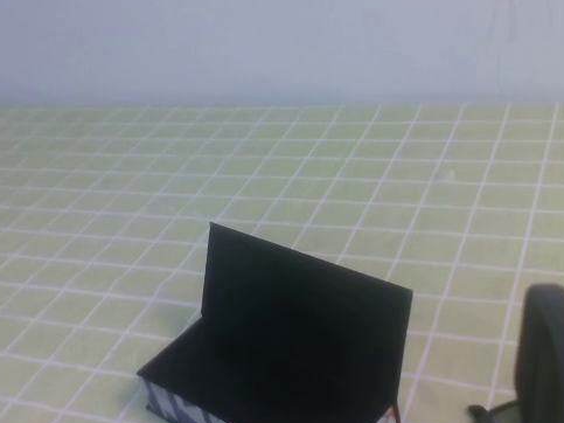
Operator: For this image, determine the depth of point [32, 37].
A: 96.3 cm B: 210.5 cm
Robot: A
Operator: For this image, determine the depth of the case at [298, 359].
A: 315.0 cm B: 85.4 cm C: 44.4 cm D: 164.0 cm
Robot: C
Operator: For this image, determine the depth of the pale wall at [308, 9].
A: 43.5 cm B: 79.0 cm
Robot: B
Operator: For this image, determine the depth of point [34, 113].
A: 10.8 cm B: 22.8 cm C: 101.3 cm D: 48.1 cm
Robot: C
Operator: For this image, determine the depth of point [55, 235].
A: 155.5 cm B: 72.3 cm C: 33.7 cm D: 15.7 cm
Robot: B
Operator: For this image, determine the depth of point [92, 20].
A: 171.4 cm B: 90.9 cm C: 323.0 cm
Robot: B
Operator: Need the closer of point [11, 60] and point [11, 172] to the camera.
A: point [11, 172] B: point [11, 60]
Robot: A
